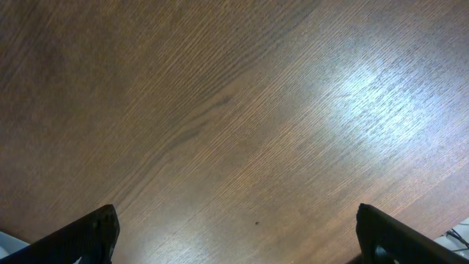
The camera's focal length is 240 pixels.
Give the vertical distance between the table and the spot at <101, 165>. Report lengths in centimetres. 0.0 cm
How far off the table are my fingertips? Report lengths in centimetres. 17.2 cm
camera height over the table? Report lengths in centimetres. 24.6 cm
